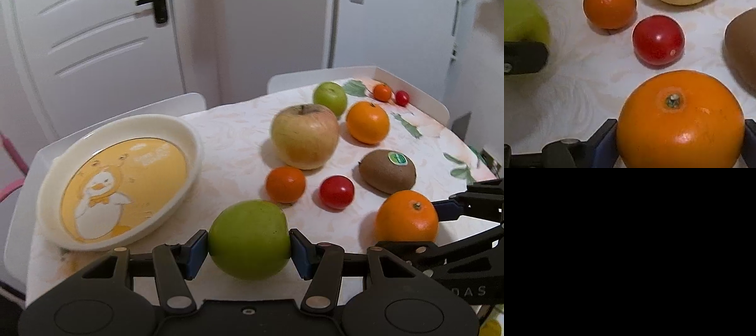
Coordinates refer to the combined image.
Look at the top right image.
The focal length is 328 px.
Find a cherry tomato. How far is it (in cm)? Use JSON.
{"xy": [658, 40], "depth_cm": 19.4}
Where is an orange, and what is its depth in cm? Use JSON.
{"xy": [680, 129], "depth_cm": 11.4}
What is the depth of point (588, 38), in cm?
22.8
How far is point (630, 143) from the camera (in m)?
0.119
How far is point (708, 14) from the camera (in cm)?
23.3
